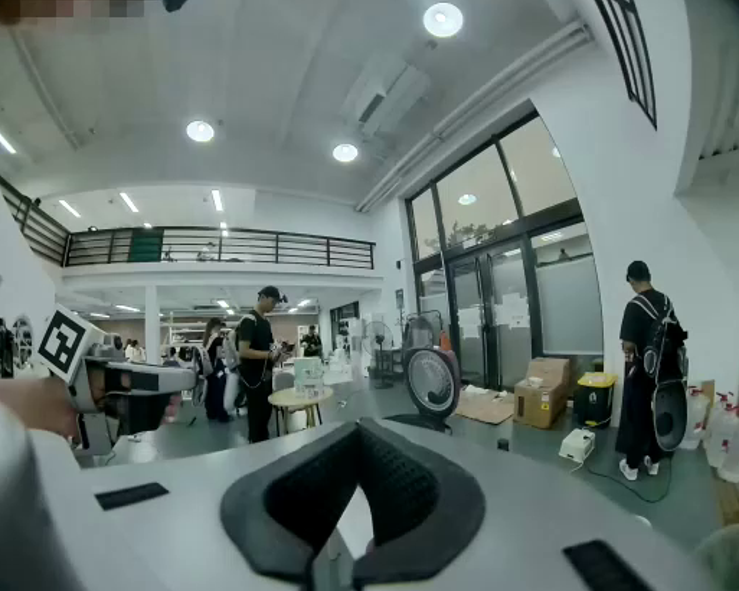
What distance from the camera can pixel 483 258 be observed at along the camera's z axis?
11.677 ft

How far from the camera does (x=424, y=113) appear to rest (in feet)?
12.107

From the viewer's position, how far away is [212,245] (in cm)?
390.8

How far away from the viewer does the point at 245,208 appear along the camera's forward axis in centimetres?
466.5

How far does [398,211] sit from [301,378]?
4.600m

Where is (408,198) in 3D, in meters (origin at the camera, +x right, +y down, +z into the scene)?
(0.990, -2.473, 5.292)

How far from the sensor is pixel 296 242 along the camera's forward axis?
192.25 inches

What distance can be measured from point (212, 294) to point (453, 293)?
5.523 meters

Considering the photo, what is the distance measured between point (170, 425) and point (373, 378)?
4050 mm

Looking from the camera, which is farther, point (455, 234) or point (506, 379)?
point (455, 234)

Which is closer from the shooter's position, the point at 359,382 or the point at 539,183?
the point at 539,183

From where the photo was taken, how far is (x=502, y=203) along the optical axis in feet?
10.603

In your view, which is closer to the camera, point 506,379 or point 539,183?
point 539,183

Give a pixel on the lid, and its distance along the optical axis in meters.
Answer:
(431, 379), 0.773 meters

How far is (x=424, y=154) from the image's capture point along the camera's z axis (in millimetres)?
4068

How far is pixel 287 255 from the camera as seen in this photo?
15.594 ft

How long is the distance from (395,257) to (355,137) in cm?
290.0

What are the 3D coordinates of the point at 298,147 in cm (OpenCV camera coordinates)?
(-156.8, -338.3, 433.8)
